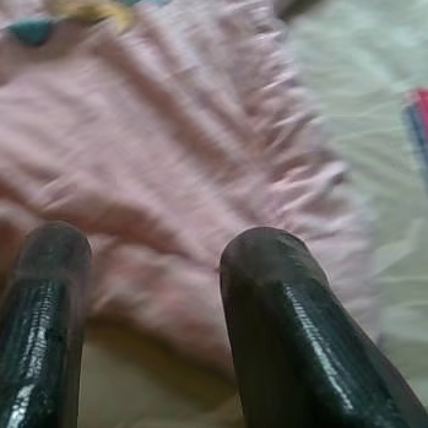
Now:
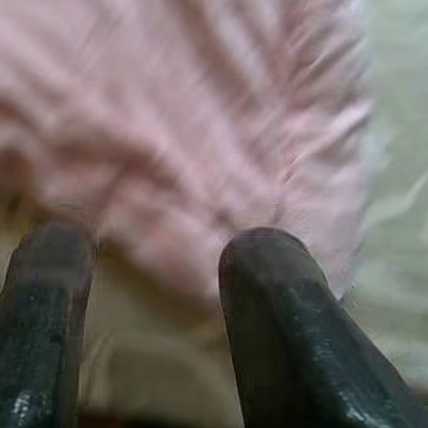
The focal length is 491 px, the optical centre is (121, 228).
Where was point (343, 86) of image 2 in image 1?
[315, 148]
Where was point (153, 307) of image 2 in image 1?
[171, 383]
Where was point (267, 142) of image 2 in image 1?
[257, 203]
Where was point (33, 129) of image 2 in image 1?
[23, 203]
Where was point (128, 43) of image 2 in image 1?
[108, 133]
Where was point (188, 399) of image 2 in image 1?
out of view
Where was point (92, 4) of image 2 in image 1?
[72, 107]
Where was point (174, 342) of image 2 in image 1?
[202, 425]
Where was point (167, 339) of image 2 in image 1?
[193, 421]
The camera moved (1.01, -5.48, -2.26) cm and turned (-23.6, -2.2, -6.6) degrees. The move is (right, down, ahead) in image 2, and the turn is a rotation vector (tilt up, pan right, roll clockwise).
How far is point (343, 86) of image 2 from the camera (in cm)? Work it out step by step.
In image 1: (315, 148)
Lens distortion: small
Corrected for the turn = (315, 148) rotated by (23.6, 2.2, 6.6) degrees = (394, -62)
Parallax in y = -62 - 86 = -148 px
Pixels from centre = -62 - 228 = -290 px
Depth = (focal length * move down - pixels from centre * move ahead) / parallax = (491 * (-5.48) - (-290) * (-2.26)) / (-148) = (-2690.68 - 655.4) / (-148) = -3346.08 / (-148) = 22.6 cm
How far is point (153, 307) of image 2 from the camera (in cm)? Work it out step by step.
In image 1: (171, 383)
Lens distortion: small
Corrected for the turn = (171, 383) rotated by (23.6, 2.2, 6.6) degrees = (182, 182)
Parallax in y = 182 - 307 = -125 px
Pixels from centre = 182 - 228 = -46 px
Depth = (focal length * move down - pixels from centre * move ahead) / parallax = (491 * (-5.48) - (-46) * (-2.26)) / (-125) = (-2690.68 - 103.96) / (-125) = -2794.64 / (-125) = 22.4 cm
